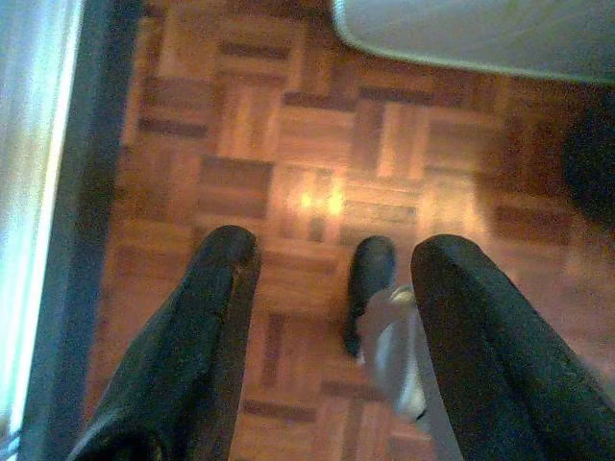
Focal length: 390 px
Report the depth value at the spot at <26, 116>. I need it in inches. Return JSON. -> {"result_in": 20.7}
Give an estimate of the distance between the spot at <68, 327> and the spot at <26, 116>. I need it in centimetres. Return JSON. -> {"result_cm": 31.1}
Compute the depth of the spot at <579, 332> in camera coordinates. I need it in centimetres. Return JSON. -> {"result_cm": 62.8}
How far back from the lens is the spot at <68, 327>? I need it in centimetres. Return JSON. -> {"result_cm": 57.7}
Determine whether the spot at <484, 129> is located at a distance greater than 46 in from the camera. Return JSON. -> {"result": false}
